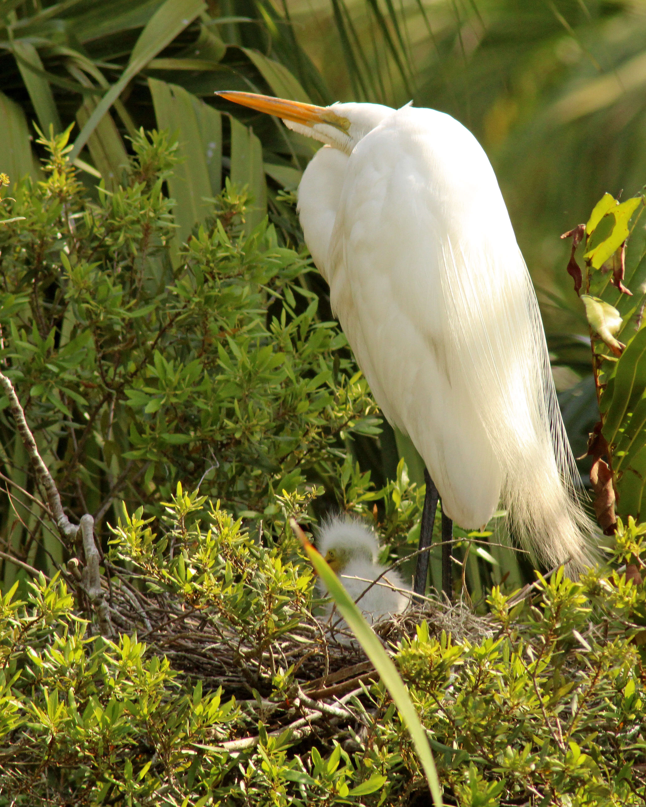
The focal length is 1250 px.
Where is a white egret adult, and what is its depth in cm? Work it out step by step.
Position in the image: (440, 314)
Endpoints: (347, 104), (569, 568)
Size in the image = sqrt((569 - 347)**2 + (568 - 104)**2) = 514 px
Real size ~ 52.0 cm
Depth = focal length * real size / size in the image = 1250 * 52.0 / 514 = 126.5 cm
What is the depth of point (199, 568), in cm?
93.0
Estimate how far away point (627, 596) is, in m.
0.878
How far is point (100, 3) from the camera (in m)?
1.505
